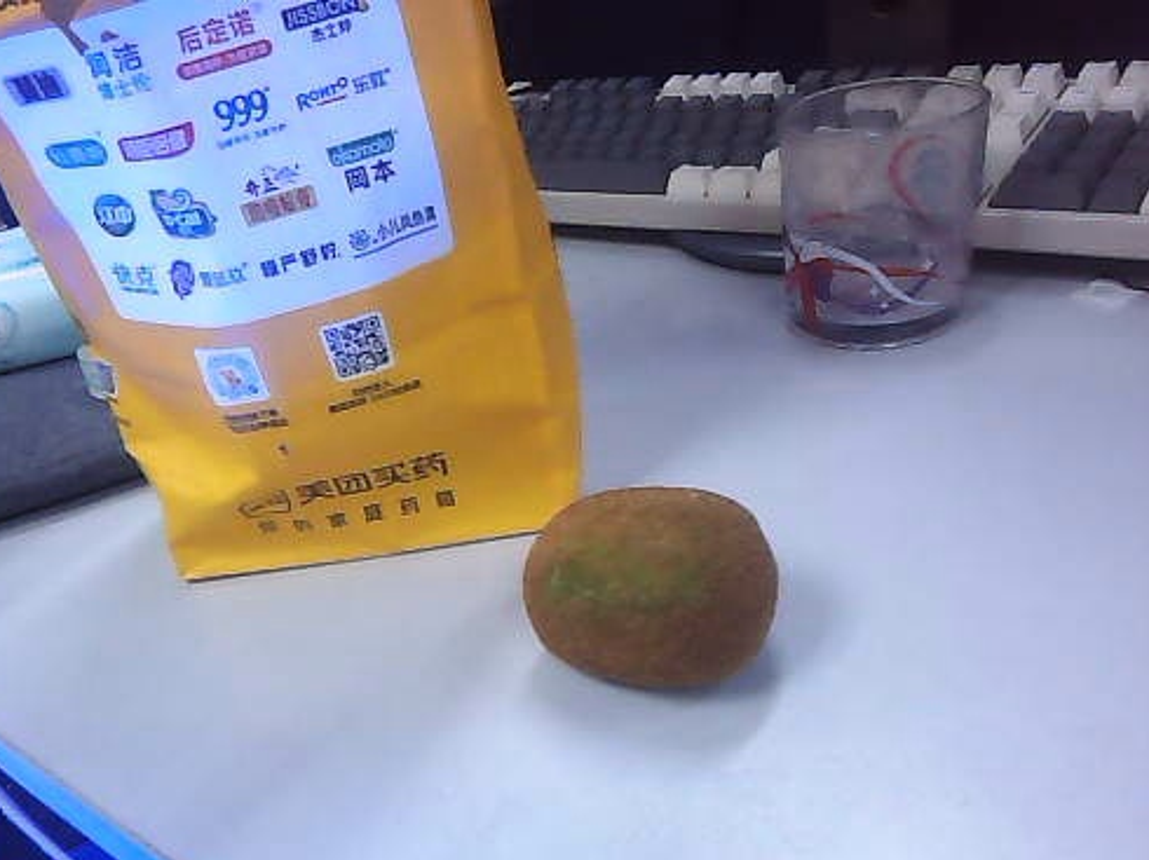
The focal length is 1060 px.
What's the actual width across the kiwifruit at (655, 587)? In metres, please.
0.071 m
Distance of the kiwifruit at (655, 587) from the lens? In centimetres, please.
28.1 cm
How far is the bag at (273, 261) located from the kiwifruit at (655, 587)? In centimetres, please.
14.3 cm
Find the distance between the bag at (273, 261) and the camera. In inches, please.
12.1 in
